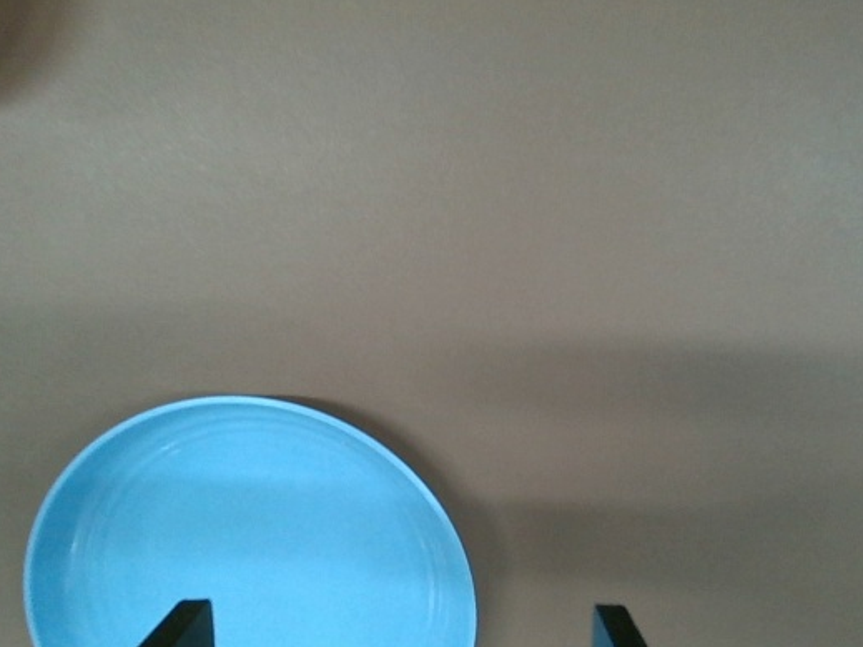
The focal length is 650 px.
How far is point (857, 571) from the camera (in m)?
0.297
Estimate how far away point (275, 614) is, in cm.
30.3
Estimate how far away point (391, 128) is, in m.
0.260
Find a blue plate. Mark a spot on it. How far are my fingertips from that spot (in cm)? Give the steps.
Where the fingertips would meet: pixel (409, 619), depth ≈ 16.4 cm
Blue plate: pixel (256, 506), depth ≈ 29.2 cm
Forward = object depth - fingertip depth = 29.2 - 16.4 = 12.8 cm
Right of the fingertips ≈ -7.8 cm
Down from the fingertips ≈ -0.5 cm
Total distance = √(forward² + right² + down²) = √(12.8² + (-7.8)² + (-0.5)²) = 15.0 cm
